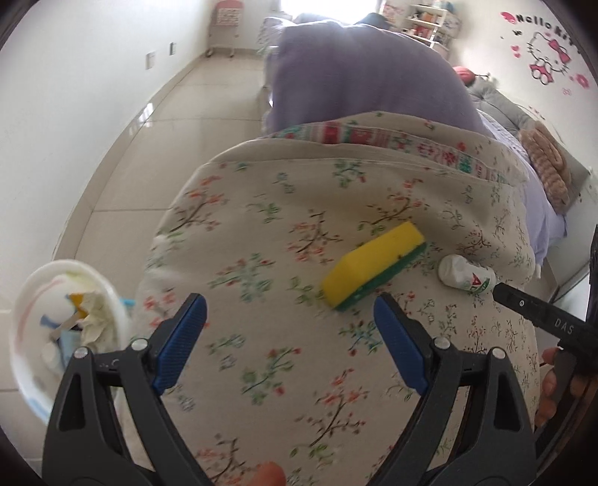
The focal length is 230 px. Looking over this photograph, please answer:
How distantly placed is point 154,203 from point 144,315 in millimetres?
570

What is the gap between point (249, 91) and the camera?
127.0 centimetres

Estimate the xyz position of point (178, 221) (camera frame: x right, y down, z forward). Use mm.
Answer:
(-105, -13, 201)

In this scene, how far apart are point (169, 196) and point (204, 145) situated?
0.30 metres

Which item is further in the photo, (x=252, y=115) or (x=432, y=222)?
(x=252, y=115)

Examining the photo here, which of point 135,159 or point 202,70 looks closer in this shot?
point 135,159

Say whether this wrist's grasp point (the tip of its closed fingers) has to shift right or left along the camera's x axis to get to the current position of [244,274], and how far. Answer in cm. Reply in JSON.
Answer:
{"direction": "left", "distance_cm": 3.8}

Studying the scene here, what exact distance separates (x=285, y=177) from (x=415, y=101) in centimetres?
15.0

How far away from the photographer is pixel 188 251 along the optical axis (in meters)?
0.18

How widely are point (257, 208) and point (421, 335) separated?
18.1cm

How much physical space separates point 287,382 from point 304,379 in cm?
1.3

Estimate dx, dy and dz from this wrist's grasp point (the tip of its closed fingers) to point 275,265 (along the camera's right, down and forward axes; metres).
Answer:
(-0.012, -0.008, 0.070)

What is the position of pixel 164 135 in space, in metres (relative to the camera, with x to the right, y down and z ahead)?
(-0.540, -0.431, 0.822)

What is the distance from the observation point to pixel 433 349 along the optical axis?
0.06 meters

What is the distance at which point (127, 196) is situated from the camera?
595 mm

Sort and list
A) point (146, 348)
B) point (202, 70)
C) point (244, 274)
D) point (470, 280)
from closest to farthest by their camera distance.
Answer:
point (146, 348), point (244, 274), point (470, 280), point (202, 70)

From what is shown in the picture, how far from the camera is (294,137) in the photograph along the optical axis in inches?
7.80

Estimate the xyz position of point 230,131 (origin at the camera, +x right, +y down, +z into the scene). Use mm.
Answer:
(-262, -458, 915)

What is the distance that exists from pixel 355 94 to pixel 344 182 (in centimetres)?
8.5

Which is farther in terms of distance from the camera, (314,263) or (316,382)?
(314,263)

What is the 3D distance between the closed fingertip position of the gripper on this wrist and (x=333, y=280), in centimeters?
5.5

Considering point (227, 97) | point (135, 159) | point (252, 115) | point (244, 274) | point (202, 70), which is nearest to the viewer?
point (244, 274)

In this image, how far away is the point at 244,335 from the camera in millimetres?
159

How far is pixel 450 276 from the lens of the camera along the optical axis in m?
0.21

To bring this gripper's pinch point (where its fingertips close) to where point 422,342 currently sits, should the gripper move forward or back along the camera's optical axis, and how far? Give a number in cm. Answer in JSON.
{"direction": "back", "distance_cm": 6.3}

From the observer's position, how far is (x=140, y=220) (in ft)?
1.83

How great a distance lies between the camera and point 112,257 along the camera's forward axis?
0.47 metres
